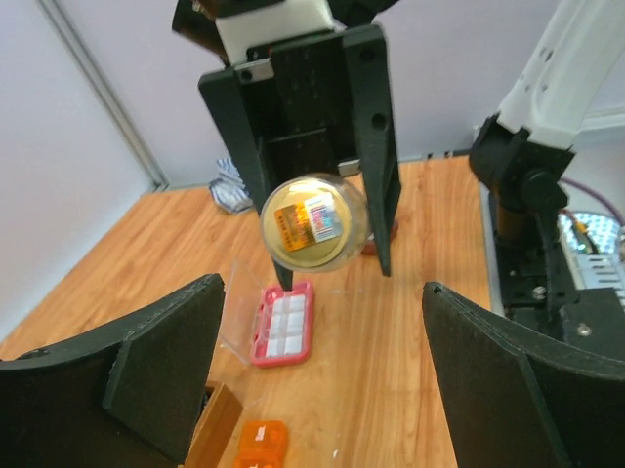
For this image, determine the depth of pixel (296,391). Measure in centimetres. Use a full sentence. The camera is separated from pixel (296,391) by 39 cm.
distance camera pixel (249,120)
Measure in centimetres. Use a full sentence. The z-distance from the camera to pixel (249,120) is 20 cm.
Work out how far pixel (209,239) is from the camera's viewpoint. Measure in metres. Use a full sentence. The estimated depth of pixel (209,239) from the camera is 0.65 m.
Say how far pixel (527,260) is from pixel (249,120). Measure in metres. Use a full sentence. The distance of pixel (527,260) from pixel (249,120) is about 0.35 m.
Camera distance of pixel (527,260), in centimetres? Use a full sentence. From the viewpoint of this photo, pixel (527,260) is 42 cm away.
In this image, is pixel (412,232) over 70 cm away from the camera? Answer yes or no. No.
